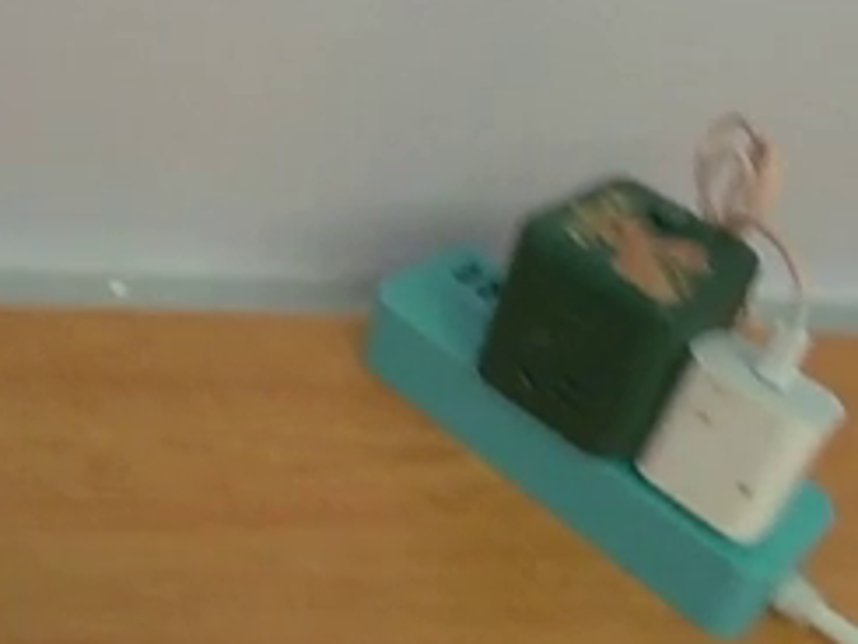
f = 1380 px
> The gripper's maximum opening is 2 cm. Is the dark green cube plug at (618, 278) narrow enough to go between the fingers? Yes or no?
no
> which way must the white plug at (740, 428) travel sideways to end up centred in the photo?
left
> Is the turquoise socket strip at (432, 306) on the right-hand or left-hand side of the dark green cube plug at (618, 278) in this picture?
left
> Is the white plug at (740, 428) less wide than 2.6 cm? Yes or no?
no
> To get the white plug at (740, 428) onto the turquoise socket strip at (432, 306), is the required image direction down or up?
up
